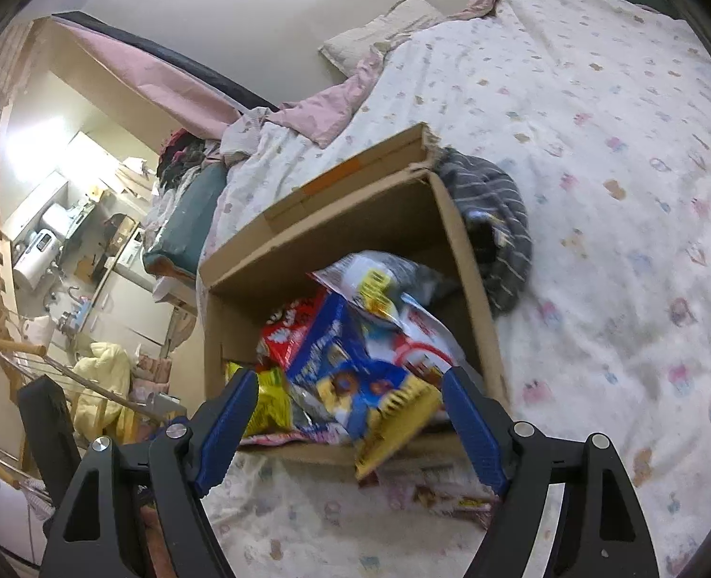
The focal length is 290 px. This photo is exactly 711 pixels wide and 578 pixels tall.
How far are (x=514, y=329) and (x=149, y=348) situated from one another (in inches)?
107.22

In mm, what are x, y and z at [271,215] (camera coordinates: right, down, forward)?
(-136, -119, 450)

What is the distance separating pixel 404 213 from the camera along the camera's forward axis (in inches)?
9.06

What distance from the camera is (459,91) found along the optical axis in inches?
17.01

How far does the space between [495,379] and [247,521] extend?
1.174 feet

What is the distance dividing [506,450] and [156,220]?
41.81 inches

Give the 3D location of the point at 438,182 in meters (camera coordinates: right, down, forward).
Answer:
(0.058, -0.074, 0.188)

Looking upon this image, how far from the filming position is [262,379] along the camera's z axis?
0.941 feet

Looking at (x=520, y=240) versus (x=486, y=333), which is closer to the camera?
(x=486, y=333)

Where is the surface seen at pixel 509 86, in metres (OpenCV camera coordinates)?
(0.262, -0.342, 0.354)

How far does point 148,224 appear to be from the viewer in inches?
32.67

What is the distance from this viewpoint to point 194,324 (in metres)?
2.065

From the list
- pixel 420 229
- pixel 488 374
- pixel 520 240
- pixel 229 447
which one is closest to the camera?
pixel 229 447

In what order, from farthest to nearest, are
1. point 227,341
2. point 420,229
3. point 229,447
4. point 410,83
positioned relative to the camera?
point 410,83
point 227,341
point 420,229
point 229,447

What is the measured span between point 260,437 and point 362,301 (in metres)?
0.162

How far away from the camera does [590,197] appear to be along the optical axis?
210 mm

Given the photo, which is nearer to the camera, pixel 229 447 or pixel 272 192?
pixel 229 447

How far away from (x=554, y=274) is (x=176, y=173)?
105.2 cm

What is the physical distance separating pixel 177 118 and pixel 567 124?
1.127 meters

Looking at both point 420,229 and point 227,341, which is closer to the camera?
point 420,229

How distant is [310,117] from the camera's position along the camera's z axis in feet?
2.438

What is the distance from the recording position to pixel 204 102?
0.847 meters

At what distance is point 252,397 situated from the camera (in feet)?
0.341
